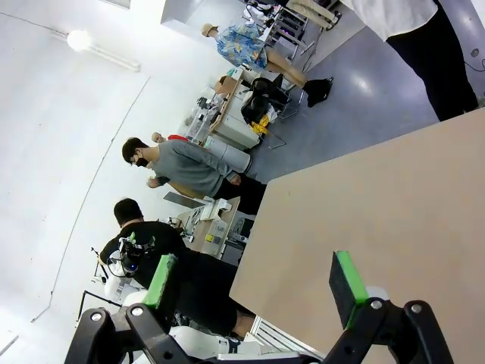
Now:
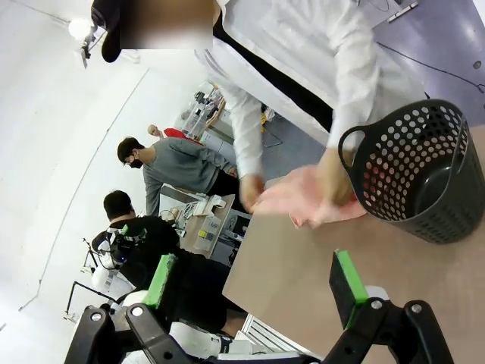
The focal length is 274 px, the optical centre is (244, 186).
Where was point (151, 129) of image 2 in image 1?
[155, 136]
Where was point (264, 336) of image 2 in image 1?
[272, 337]
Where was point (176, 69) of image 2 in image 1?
[177, 76]
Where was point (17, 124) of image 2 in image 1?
[21, 138]
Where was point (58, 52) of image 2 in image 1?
[59, 65]
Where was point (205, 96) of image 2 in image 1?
[208, 101]
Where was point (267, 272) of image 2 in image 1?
[272, 272]
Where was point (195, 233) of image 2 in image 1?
[203, 238]
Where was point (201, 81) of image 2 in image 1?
[203, 87]
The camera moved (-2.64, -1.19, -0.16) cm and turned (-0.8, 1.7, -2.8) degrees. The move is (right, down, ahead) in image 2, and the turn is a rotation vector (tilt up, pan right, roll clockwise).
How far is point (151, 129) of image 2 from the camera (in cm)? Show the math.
Match in image 1: (155, 136)
Lens distortion: too large to triangulate
Depth: about 386.6 cm
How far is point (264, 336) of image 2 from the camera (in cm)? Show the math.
Match in image 1: (272, 337)
Lens distortion: too large to triangulate
Depth: about 101.2 cm
